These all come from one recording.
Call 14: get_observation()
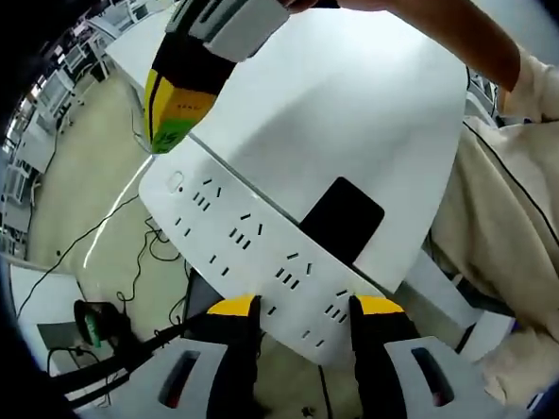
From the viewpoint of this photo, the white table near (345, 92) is one hundred eighty-one millimetres away.
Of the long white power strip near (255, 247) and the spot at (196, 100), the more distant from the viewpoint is the long white power strip near (255, 247).
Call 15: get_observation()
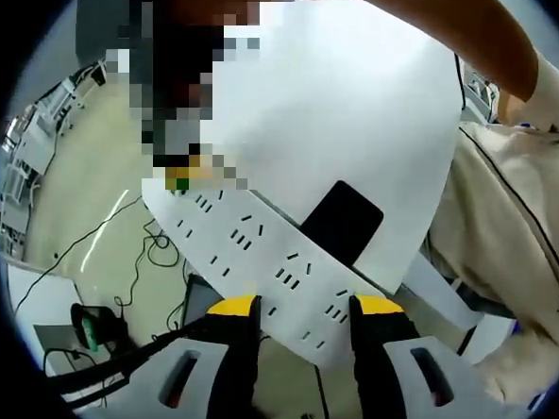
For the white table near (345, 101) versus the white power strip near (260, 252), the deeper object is the white table.
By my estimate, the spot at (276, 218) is one hundred thirty-eight millimetres from the camera.
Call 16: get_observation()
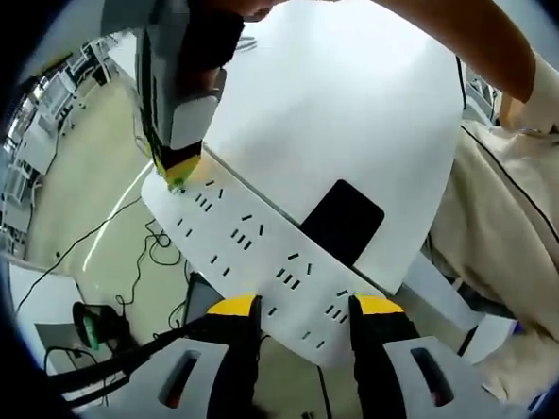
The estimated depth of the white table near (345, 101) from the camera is one hundred eighty-five millimetres.
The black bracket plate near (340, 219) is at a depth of one hundred forty-eight millimetres.
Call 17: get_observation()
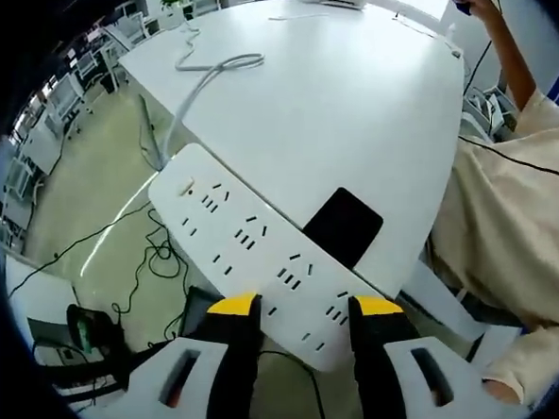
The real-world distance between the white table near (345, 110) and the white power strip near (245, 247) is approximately one hundred eighty-nine millimetres.
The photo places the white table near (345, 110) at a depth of two hundred six millimetres.
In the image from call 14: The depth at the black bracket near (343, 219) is one hundred forty-six millimetres.
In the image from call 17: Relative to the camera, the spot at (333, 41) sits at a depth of three hundred fourteen millimetres.
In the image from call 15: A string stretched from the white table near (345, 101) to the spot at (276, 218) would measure one hundred fifty-four millimetres.
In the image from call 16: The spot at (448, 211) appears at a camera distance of two hundred thirty-three millimetres.
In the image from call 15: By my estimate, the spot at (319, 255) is one hundred twenty-nine millimetres from the camera.
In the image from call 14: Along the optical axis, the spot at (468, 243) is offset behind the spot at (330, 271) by eighty millimetres.
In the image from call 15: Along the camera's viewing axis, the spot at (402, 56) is two hundred thirty-nine millimetres out.
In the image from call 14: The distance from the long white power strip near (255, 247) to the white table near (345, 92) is one hundred eighty-three millimetres.
